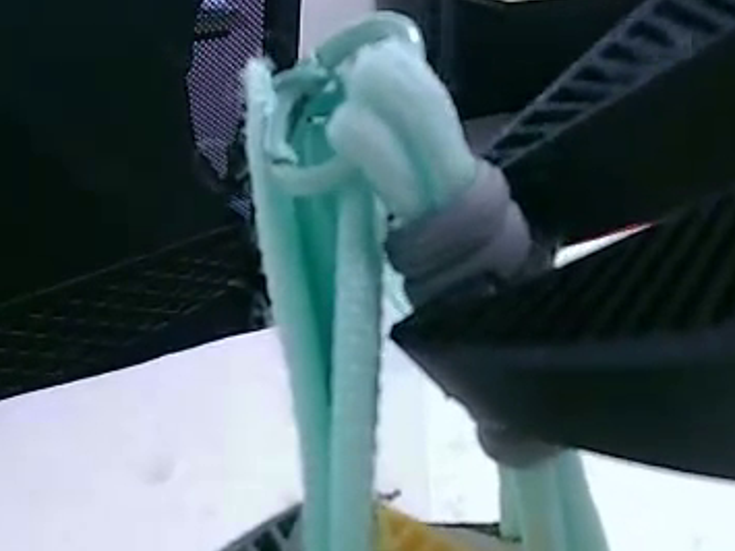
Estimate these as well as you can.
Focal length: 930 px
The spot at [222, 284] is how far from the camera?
0.78 meters
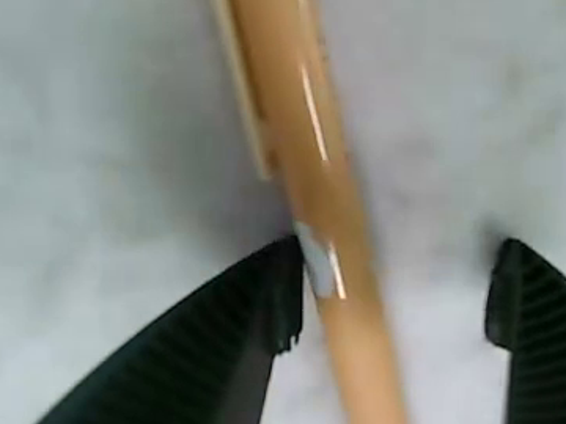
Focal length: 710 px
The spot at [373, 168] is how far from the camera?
0.11 meters
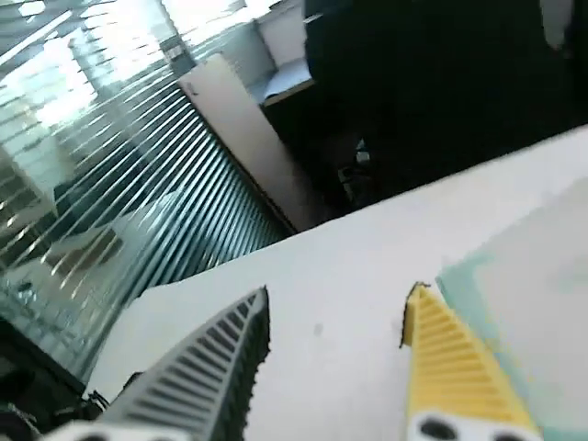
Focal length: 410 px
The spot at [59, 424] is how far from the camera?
0.34 meters
